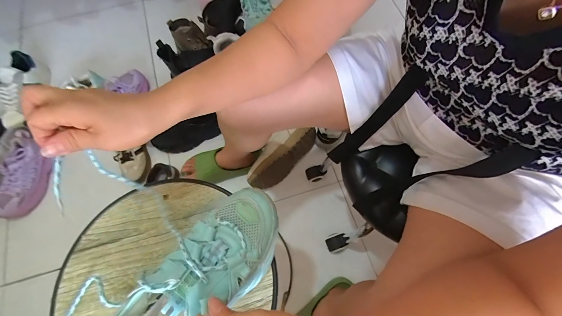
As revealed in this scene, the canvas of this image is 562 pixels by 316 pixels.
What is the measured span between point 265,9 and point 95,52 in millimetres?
979

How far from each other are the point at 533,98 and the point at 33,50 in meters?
1.638

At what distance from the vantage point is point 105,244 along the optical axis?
0.356 meters

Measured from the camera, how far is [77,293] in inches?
13.09

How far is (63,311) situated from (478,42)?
1.778ft

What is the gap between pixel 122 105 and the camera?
0.259 metres

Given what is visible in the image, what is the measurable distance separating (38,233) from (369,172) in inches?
37.46

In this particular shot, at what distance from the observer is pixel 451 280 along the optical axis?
261 mm

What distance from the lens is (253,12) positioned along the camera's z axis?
0.727m

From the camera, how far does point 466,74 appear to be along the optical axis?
0.803 ft

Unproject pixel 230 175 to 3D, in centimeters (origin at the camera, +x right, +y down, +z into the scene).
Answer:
(-15.6, 5.6, 79.8)

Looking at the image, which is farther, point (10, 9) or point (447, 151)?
point (10, 9)

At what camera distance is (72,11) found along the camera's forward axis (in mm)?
1078

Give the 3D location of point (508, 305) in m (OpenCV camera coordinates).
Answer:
(0.194, 0.126, 0.220)

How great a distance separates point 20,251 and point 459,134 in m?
1.123

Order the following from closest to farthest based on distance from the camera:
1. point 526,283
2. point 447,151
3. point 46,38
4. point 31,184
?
point 526,283
point 447,151
point 31,184
point 46,38

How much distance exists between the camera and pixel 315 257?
0.750 metres

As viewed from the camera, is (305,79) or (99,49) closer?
(305,79)

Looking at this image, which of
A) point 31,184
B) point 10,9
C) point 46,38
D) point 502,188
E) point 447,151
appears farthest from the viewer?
point 46,38

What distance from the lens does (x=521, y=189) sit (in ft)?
1.068

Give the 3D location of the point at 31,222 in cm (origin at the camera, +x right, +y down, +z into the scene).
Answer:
(-74.3, 19.3, 76.9)

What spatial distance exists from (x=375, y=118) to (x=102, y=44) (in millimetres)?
1335
